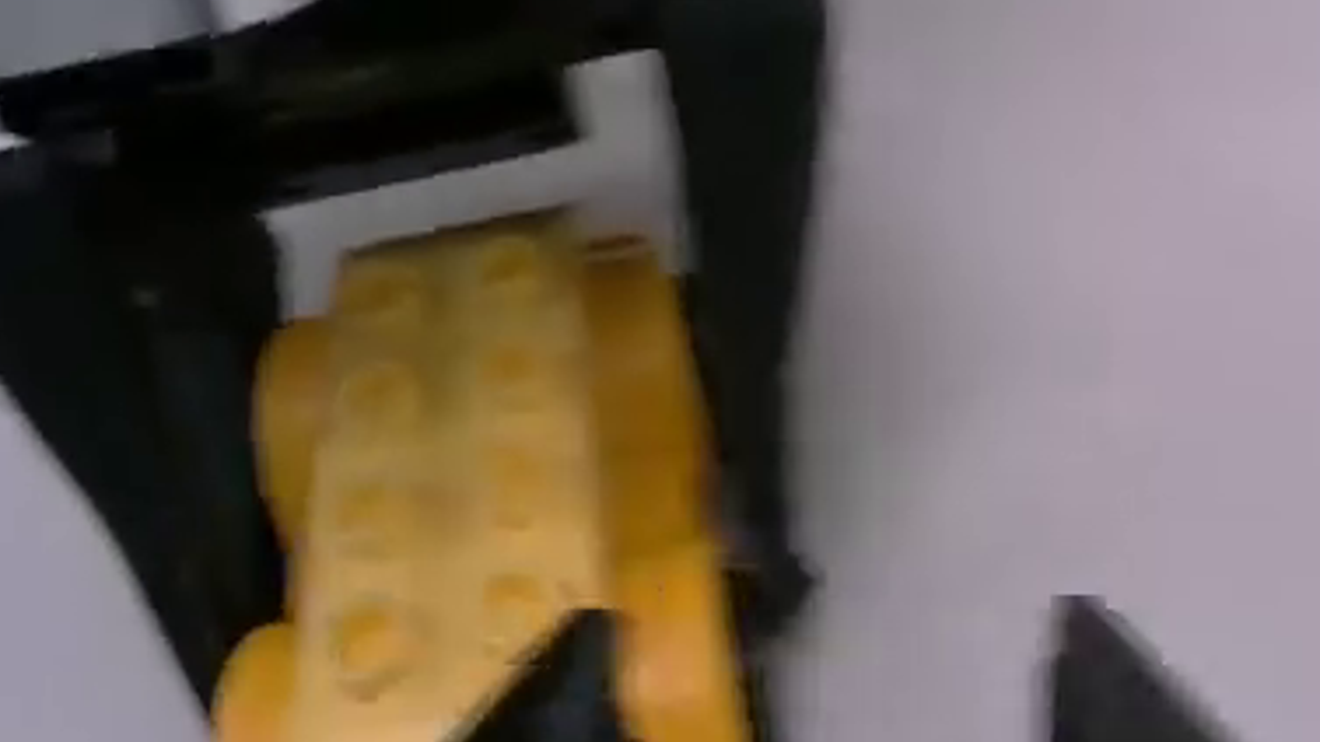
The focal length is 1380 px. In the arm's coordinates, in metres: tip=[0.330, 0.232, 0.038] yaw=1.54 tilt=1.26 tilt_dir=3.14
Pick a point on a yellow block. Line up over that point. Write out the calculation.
Yellow block: pixel (488, 432)
Where the gripper would land: below the picture
Gap right in the picture ≈ -0.046 m
Gap up in the picture ≈ 0.053 m
Picture right, in the arm's axes = (cos(yaw), sin(yaw)) = (cos(1.54), sin(1.54)) = (0.031, 1.000)
Picture up, in the arm's axes = (-sin(yaw), cos(yaw)) = (-1.000, 0.031)
Move = gap right × picture right + gap up × picture up = -0.046 × (0.031, 1.000) + 0.053 × (-1.000, 0.031) = (-0.054, -0.044) m
Goal = tip + move = (0.330, 0.232) + (-0.054, -0.044) = (0.276, 0.188) m
Length of the move = √((-0.054)² + (-0.044)²) = 0.070 m
Lined up to begin with (within 0.02 m)? 0.070 ≥ 0.02, so no
